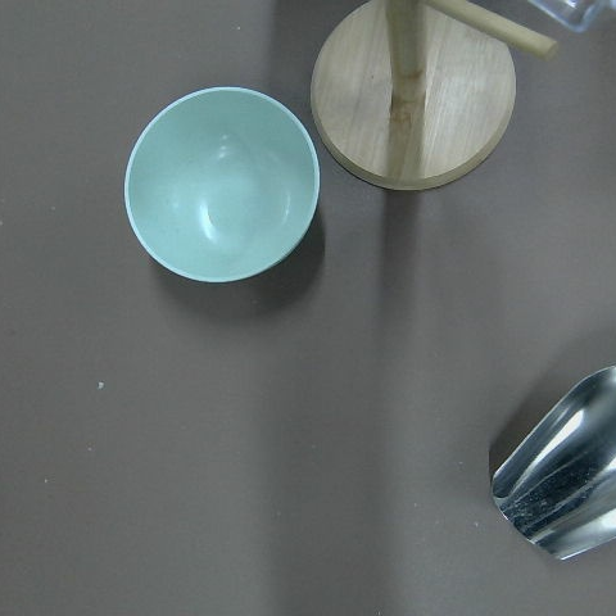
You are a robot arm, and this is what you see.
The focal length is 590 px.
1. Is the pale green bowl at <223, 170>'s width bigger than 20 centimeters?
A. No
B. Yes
A
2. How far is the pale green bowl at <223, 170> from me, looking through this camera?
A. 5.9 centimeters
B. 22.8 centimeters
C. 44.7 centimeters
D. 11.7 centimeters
C
